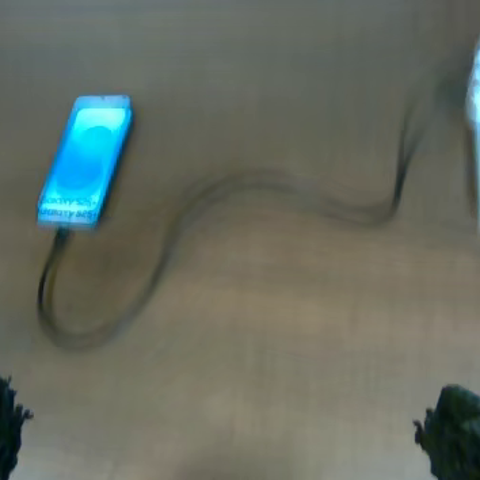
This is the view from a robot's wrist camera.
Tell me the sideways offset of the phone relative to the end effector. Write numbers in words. Seventeen centimetres to the left
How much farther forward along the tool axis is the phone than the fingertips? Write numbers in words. Thirty-nine centimetres
